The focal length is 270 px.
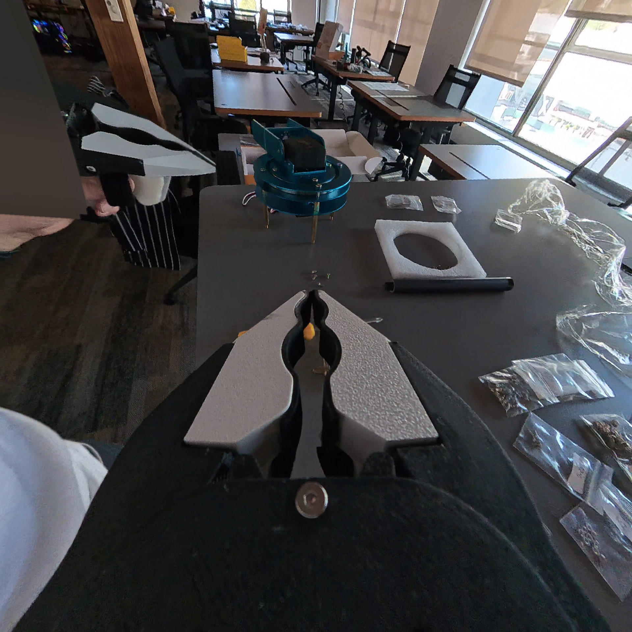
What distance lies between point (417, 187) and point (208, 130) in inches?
92.39

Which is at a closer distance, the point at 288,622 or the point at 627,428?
the point at 288,622

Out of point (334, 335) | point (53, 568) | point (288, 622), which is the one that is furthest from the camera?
point (53, 568)

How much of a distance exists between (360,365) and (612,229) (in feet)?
2.122

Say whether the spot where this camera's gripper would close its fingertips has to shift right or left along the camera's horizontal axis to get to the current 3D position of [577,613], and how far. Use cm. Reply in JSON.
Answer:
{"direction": "right", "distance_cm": 4.2}

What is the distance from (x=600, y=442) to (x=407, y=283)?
208 mm

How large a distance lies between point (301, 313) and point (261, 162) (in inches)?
11.39

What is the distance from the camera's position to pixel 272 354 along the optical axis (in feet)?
0.298

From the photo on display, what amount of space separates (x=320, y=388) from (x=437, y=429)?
163 mm

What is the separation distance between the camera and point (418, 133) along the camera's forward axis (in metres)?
2.372

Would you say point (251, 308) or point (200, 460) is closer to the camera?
point (200, 460)

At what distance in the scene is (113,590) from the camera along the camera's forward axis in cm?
4.0

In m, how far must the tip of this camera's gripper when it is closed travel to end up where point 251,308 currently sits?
0.137

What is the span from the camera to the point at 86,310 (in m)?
1.557

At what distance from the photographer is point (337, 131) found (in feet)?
4.494

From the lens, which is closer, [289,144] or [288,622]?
[288,622]

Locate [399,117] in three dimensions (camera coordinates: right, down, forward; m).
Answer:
(0.669, -1.589, 2.125)

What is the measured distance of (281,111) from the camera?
189.5 centimetres

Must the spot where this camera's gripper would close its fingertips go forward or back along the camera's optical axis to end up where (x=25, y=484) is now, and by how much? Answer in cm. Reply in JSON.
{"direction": "forward", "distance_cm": 4.9}

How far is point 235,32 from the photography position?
13.530ft

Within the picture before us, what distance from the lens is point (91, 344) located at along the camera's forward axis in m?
1.417

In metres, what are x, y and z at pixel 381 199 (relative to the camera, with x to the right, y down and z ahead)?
(0.111, -0.197, 0.451)

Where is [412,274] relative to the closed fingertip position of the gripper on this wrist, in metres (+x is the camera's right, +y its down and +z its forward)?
(0.116, -0.037, 0.161)

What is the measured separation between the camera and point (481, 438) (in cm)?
6.5

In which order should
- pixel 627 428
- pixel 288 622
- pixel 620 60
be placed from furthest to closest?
1. pixel 620 60
2. pixel 627 428
3. pixel 288 622

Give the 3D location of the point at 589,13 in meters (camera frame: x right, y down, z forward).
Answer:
(2.661, -2.946, 2.578)

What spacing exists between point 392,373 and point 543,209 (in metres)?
0.547
